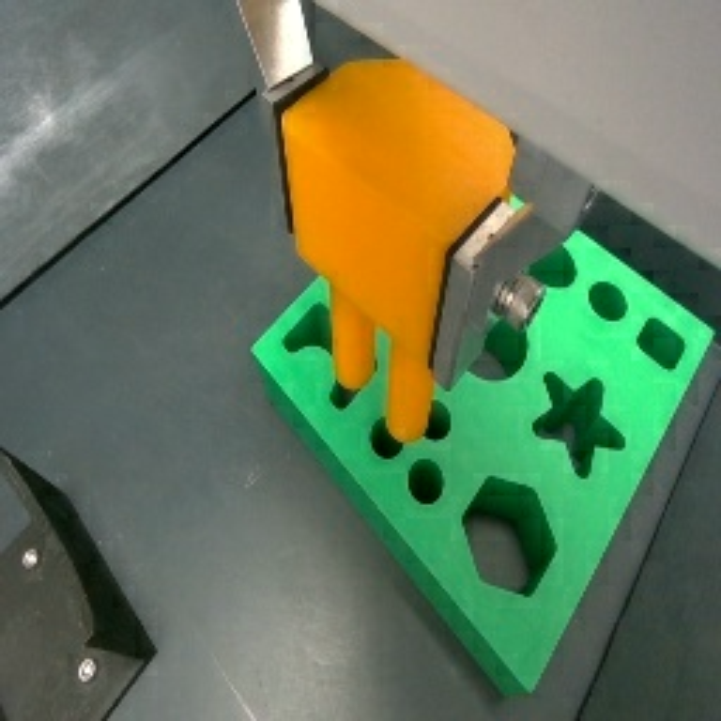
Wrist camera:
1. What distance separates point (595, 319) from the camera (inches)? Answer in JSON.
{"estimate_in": 12.2}
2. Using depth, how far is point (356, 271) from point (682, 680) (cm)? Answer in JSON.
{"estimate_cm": 25.1}
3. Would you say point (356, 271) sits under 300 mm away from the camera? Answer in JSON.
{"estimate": true}
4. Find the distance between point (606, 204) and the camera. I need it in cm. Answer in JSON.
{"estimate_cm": 36.1}
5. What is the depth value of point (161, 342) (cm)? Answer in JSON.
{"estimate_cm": 37.7}
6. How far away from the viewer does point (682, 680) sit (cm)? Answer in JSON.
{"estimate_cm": 23.6}
